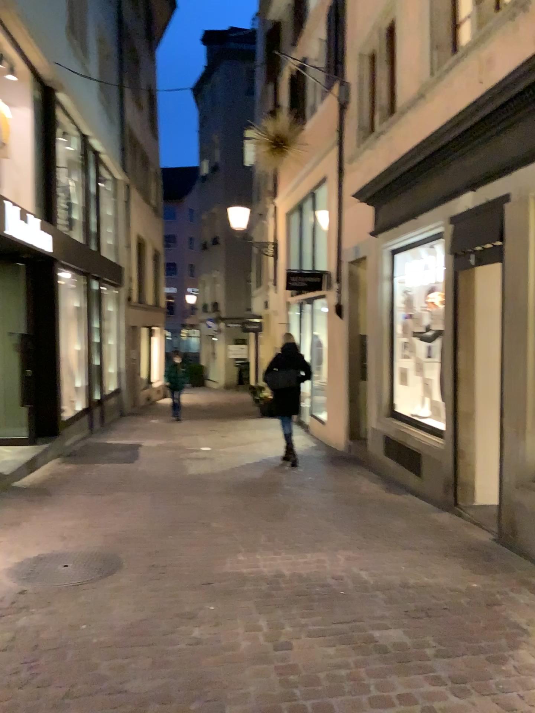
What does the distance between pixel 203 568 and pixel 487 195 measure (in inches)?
131

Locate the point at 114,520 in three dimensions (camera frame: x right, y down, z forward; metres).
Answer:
(-1.26, 1.42, 4.90)

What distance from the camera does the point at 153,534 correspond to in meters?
4.57

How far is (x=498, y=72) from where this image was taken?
13.3 feet

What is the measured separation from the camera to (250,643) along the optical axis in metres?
2.86

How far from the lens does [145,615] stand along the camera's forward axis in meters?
3.18

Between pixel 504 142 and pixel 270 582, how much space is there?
335 cm

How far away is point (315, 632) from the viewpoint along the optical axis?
116 inches

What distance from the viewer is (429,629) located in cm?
295

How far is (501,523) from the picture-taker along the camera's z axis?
13.7 feet

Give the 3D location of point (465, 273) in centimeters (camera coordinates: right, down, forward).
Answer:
(157, -60, 469)

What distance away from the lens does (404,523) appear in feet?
15.5

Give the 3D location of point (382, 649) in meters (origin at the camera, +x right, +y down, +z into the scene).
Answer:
(0.54, 1.41, 2.77)

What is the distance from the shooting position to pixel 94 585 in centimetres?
359

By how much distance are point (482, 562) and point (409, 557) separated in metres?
0.46
